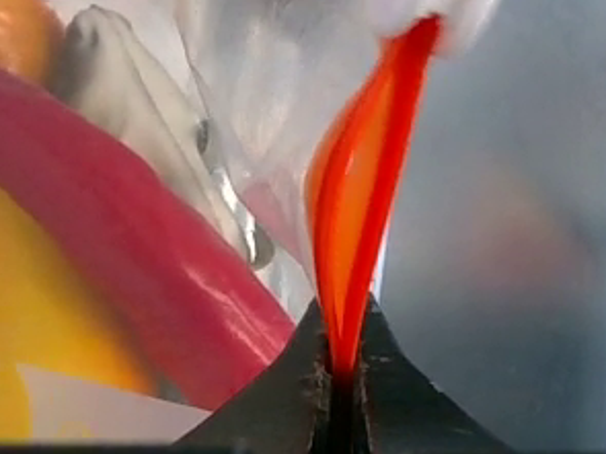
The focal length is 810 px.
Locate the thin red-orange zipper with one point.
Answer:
(376, 157)

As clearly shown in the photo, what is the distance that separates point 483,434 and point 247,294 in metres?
0.132

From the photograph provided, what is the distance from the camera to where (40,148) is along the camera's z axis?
0.701ft

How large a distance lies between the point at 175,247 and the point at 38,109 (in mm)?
53

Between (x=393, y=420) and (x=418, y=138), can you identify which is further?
(x=418, y=138)

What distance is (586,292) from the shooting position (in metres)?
0.692

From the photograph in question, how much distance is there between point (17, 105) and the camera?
0.217 meters

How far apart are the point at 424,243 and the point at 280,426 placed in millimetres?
448

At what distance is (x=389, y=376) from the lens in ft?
0.335

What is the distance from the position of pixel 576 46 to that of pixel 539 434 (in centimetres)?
34.0

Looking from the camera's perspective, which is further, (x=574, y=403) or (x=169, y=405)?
(x=574, y=403)

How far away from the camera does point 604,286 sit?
71.9 cm

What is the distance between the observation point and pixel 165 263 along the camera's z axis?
0.684 ft

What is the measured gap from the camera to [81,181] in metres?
0.212

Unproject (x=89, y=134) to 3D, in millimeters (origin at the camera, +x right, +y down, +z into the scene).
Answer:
(-57, -25, 220)

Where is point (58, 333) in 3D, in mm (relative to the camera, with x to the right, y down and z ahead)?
(-62, 27, 210)

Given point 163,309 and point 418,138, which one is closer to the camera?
point 163,309

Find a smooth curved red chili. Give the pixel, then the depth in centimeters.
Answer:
(58, 198), 21.1 centimeters

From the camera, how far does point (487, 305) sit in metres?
0.579
